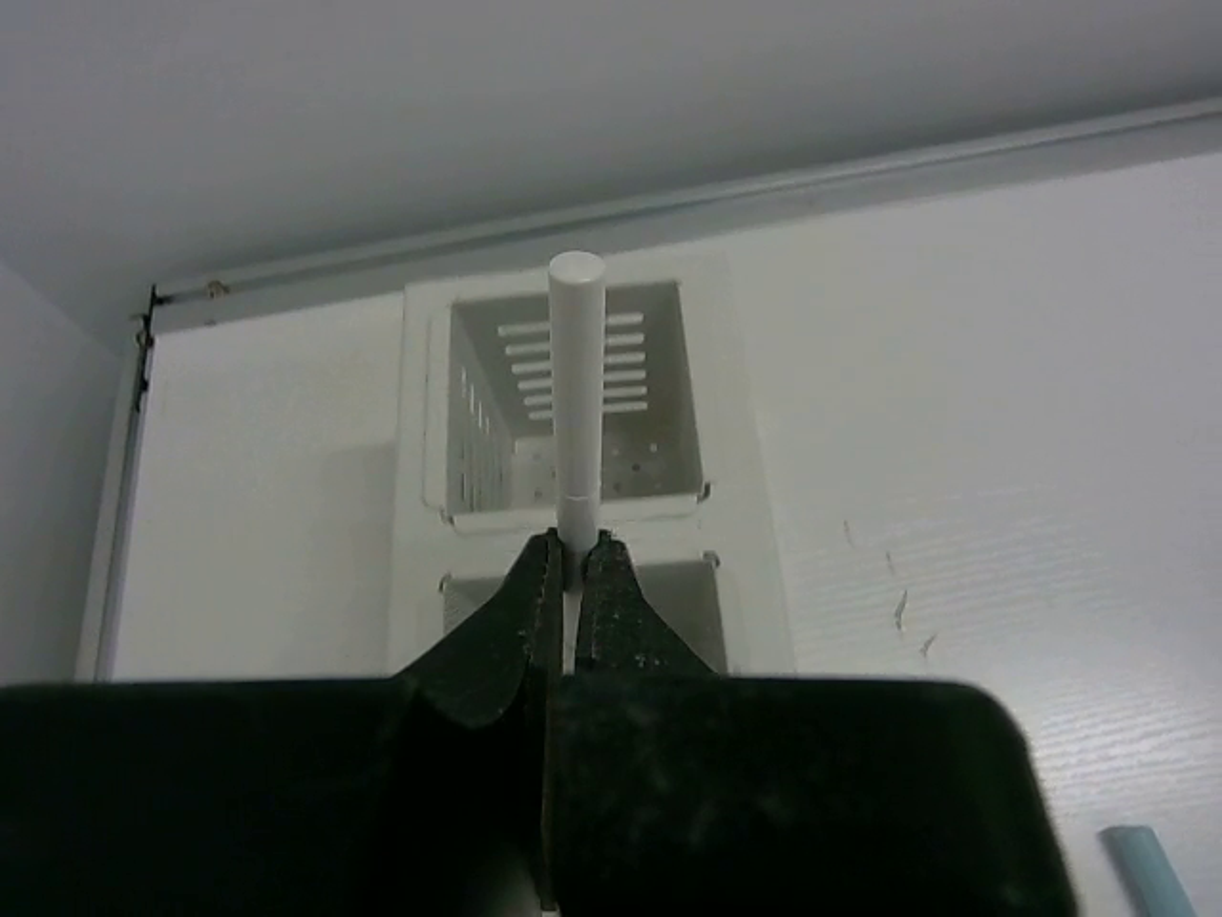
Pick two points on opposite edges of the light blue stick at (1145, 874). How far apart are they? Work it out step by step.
Physical span ≈ 1.6 cm
Endpoints: (1127, 884), (1170, 862)
Apparent span = √((1170 - 1127)² + (884 - 862)²) = 48 px
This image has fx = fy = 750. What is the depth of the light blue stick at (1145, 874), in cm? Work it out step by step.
Depth = focal length × physical span / apparent span = 750 × 1.6 / 48 = 25.0 cm
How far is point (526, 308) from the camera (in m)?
0.246
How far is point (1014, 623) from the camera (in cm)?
31.0
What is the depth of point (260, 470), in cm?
36.8
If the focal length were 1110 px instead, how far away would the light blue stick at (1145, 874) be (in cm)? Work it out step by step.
Depth = focal length × physical span / apparent span = 1110 × 1.6 / 48 = 37.0 cm
